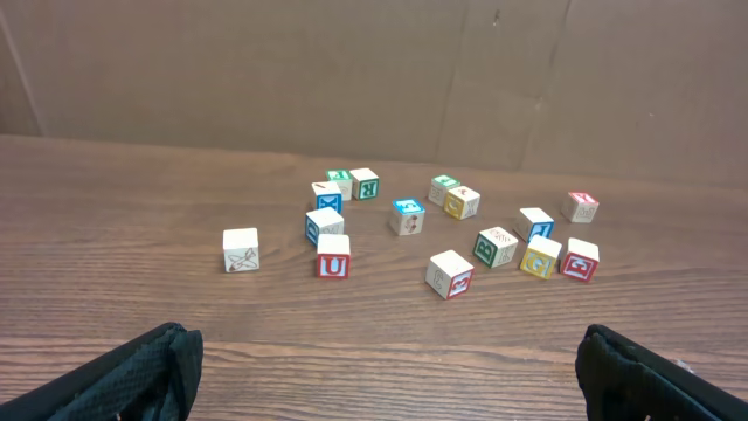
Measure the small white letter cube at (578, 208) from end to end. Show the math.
Real span ~ 4.1 cm
Edges: (573, 221), (586, 193)
Span in the image = sqrt((586 - 573)**2 + (221 - 193)**2) = 31 px
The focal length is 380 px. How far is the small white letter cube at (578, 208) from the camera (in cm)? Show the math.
Distance = focal length * real span / span in the image = 380 * 4.1 / 31 = 50.3 cm
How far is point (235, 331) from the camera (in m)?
0.299
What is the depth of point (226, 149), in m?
0.631
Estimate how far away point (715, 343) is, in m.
0.341
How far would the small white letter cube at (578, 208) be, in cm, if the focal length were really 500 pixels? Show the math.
Distance = focal length * real span / span in the image = 500 * 4.1 / 31 = 66.1 cm
